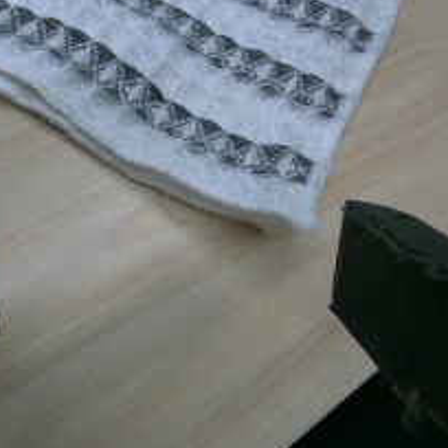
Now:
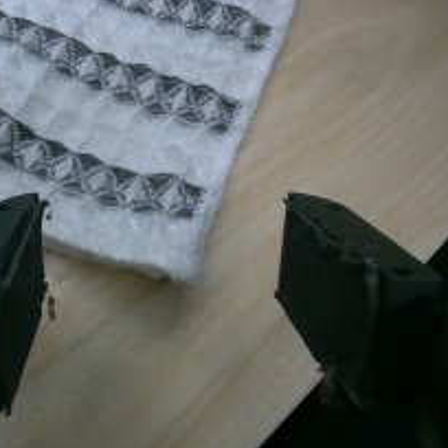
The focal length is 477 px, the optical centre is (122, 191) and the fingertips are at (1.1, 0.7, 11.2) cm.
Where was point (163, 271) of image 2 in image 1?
[287, 221]
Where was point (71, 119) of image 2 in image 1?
[195, 89]
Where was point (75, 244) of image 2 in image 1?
[204, 192]
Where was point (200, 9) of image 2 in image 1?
[311, 10]
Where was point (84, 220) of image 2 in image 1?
[210, 174]
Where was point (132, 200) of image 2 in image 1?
[250, 164]
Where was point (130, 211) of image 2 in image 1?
[249, 173]
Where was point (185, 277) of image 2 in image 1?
[305, 229]
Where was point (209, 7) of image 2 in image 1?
[319, 9]
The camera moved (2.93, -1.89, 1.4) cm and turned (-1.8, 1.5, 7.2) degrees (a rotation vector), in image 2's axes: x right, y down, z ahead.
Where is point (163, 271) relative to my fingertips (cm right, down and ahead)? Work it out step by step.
Match in image 1: (287, 221)
Lens distortion: small
With the camera's turn undone = (287, 221) rotated by (1.8, -1.5, -7.2) degrees = (275, 186)
Disparity in x = 275 − 163 = 112 px
Pixels from centre = 275 − 122 = 153 px
Depth = (focal length × move right − pixels from centre × move ahead) ÷ disparity = (477 × 2.93 − 153 × 1.4) ÷ 112 = (1397.61 − 214.2) ÷ 112 = 1183.41 ÷ 112 = 10.6 cm
Right of the camera = (x − centre x) × depth ÷ focal length = (163 − 122) × 10.6 ÷ 477 = 0.9 cm
Down from the camera = (y − centre y) × depth ÷ focal length = (271 − 191) × 10.6 ÷ 477 = 1.8 cm
From the fingertips = (right, down, depth) − fingertips = (0.9, 1.8, 10.6) − (1.1, 0.7, 11.2) = (-0.2, 1.1, -0.6) cm
Would closing now pinch that exact spot? yes
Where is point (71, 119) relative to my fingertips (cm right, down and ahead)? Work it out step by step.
Match in image 1: (195, 89)
Lens distortion: small
With the camera's turn undone = (195, 89) rotated by (1.8, -1.5, -7.2) degrees = (168, 66)
Disparity in x = 168 − 71 = 97 px
Pixels from centre = 168 − 122 = 46 px
Depth = (focal length × move right − pixels from centre × move ahead) ÷ disparity = (477 × 2.93 − 46 × 1.4) ÷ 97 = (1397.61 − 64.4) ÷ 97 = 1333.21 ÷ 97 = 13.7 cm
Right of the camera = (x − centre x) × depth ÷ focal length = (71 − 122) × 13.7 ÷ 477 = -1.5 cm
Down from the camera = (y − centre y) × depth ÷ focal length = (119 − 191) × 13.7 ÷ 477 = -2.1 cm
From the fingertips = (right, down, depth) − fingertips = (-1.5, -2.1, 13.7) − (1.1, 0.7, 11.2) = (-2.6, -2.8, 2.5) cm
Would closing now pinch that exact spot? no
